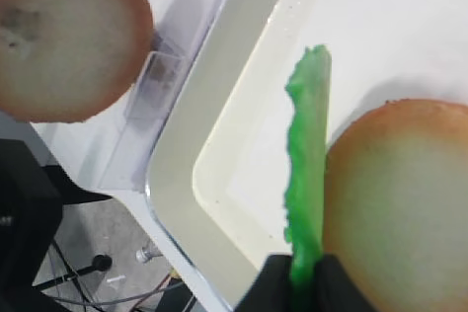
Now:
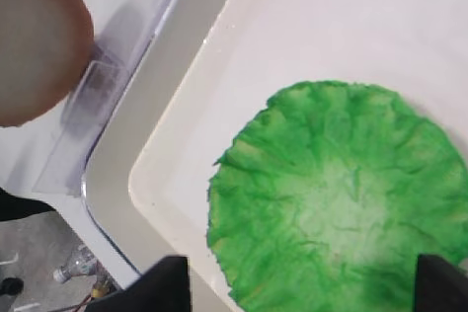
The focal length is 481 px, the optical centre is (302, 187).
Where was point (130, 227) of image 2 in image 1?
[194, 226]
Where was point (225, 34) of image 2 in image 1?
[289, 13]
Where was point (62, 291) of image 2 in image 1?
[146, 269]
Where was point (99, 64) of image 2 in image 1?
[158, 55]
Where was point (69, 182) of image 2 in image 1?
[135, 177]
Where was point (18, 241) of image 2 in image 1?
[106, 221]
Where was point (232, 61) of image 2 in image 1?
[297, 44]
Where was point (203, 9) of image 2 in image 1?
out of view
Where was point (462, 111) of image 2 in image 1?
out of view
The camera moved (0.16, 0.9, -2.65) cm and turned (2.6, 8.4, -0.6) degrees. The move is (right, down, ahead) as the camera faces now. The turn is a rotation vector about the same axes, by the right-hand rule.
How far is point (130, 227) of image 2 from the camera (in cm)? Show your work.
In image 1: (194, 226)
Lens distortion: small
Corrected for the turn = (194, 226) rotated by (-2.6, -8.4, 0.6) degrees = (116, 249)
Parallax in y = 249 - 227 = 22 px
Pixels from centre = 249 - 187 = 62 px
Depth = (focal length × move down - pixels from centre × move ahead) / parallax = (481 × 0.9 - 62 × (-2.65)) / 22 = (432.9 - (-164.3)) / 22 = 597.2 / 22 = 27.1 cm
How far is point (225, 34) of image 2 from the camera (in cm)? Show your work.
In image 1: (289, 13)
Lens distortion: small
Corrected for the turn = (289, 13) rotated by (-2.6, -8.4, 0.6) degrees = (220, 35)
Parallax in x = 220 - 225 = -5 px, too small to triangulate
Depth by eye ≈ 26.1 cm
